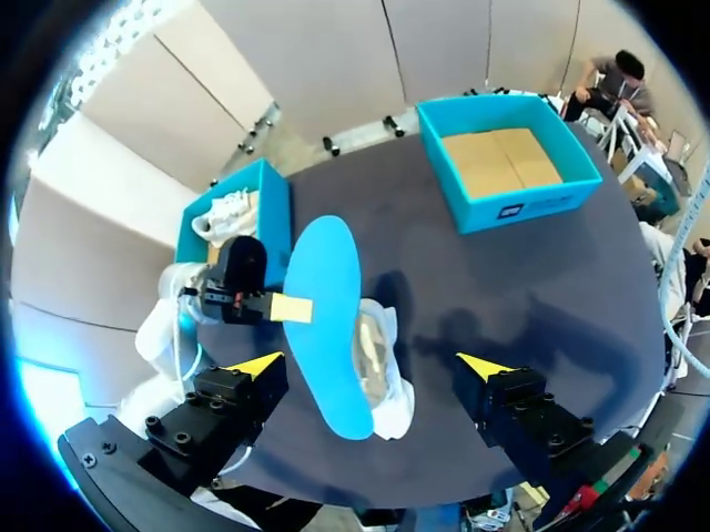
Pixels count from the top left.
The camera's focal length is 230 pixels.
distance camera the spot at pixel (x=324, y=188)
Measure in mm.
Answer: About 602 millimeters.
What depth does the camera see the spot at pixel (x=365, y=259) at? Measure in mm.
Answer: About 525 millimeters.
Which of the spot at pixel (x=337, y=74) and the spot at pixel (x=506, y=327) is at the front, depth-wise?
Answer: The spot at pixel (x=506, y=327).
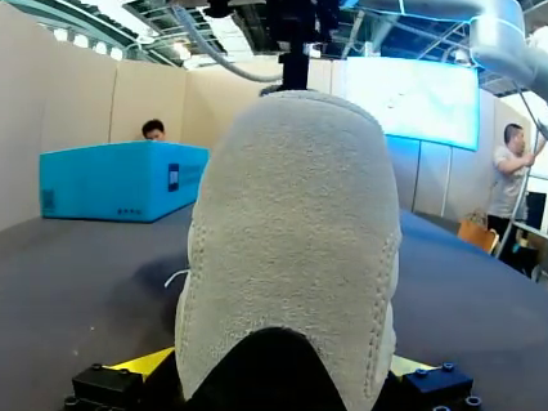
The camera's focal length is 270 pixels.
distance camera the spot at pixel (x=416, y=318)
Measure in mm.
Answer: About 189 millimeters.
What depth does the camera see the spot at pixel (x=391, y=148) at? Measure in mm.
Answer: About 2125 millimeters.
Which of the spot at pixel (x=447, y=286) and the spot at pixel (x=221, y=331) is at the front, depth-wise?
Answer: The spot at pixel (x=221, y=331).
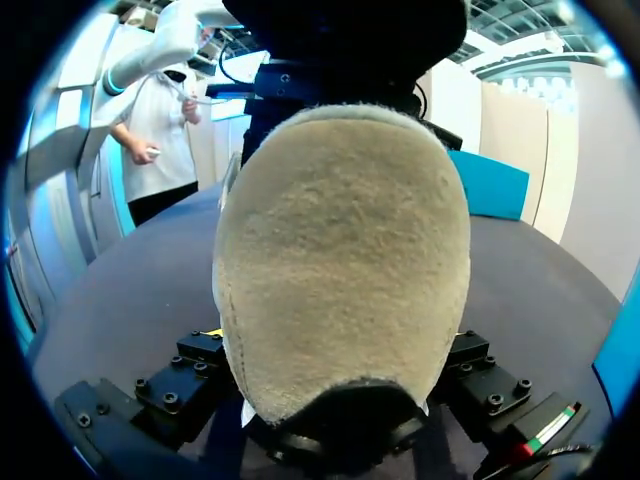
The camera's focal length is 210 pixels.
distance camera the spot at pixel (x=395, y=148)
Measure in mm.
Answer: About 42 millimeters.
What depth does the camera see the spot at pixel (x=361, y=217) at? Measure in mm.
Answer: About 43 millimeters.
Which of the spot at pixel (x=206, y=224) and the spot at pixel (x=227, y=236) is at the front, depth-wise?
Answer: The spot at pixel (x=227, y=236).
